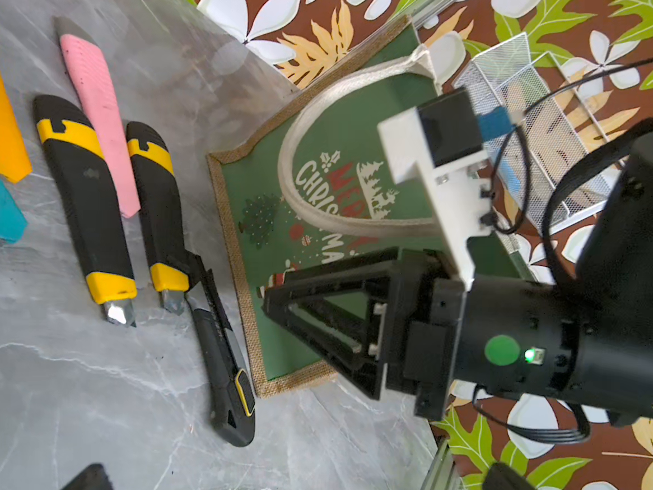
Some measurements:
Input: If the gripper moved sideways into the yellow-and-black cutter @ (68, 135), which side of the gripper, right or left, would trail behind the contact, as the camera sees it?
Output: right
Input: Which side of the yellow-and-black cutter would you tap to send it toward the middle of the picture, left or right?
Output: left
